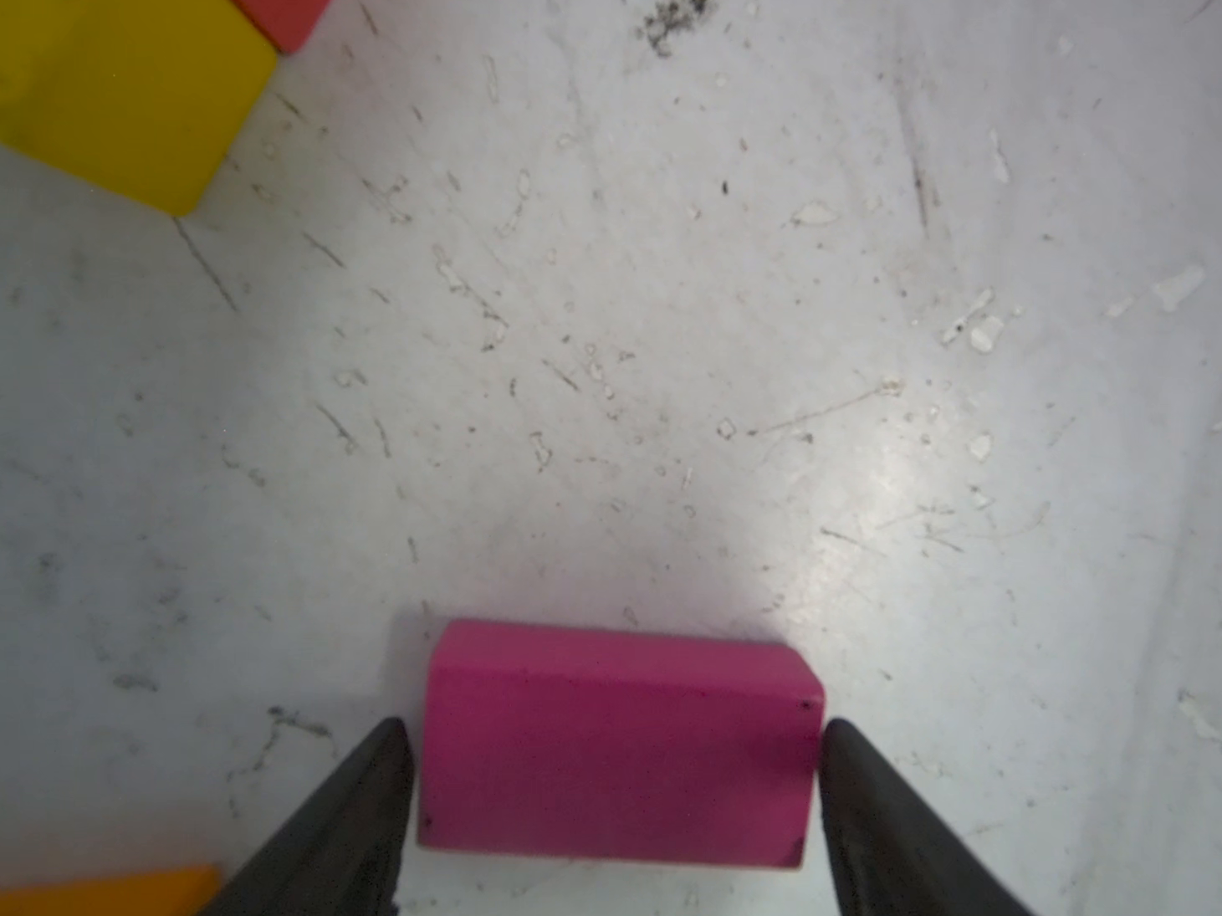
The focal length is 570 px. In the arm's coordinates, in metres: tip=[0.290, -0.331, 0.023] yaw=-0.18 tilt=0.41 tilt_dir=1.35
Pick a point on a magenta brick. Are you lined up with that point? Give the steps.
Magenta brick: pixel (616, 764)
Spot straight below the gripper: (616, 759)
Error right in the picture ≈ -0.001 m
Error up in the picture ≈ 0.004 m
Picture right, in the arm's axes = (cos(yaw), sin(yaw)) = (cos(-0.18), sin(-0.18)) = (0.984, -0.179)
Picture up, in the arm's axes = (-sin(yaw), cos(yaw)) = (0.179, 0.984)
Move = error right × picture right + error up × picture up = -0.001 × (0.984, -0.179) + 0.004 × (0.179, 0.984) = (0.000, 0.004) m
Target = tip + move = (0.290, -0.331) + (0.000, 0.004) = (0.290, -0.327) m
Length of the move = √(0.000² + 0.004²) = 0.004 m
Lined up (within 0.02 m)? 0.004 < 0.02, so yes
